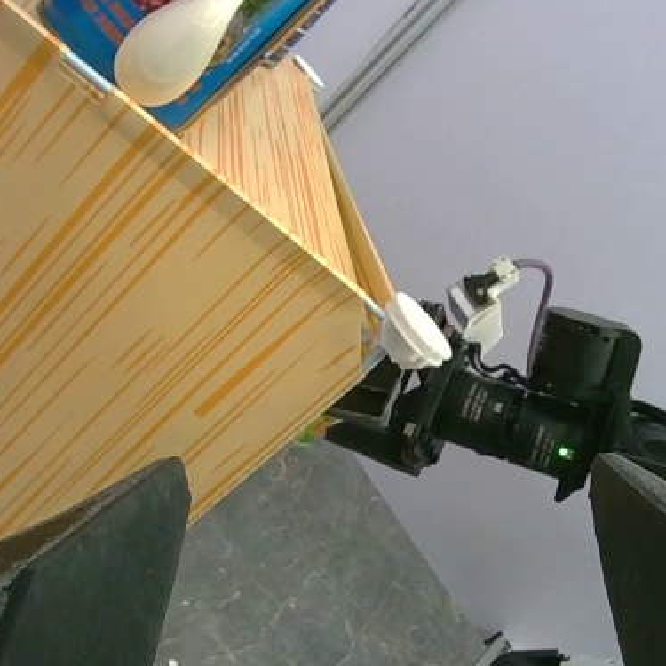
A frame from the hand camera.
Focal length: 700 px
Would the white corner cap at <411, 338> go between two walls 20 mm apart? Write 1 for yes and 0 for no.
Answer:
0
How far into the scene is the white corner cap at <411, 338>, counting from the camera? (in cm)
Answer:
Around 28 cm
